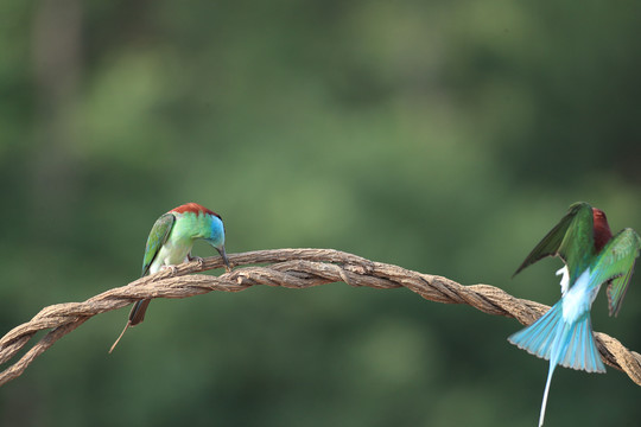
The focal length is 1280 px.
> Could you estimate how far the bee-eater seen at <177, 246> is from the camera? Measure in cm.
149.9 cm
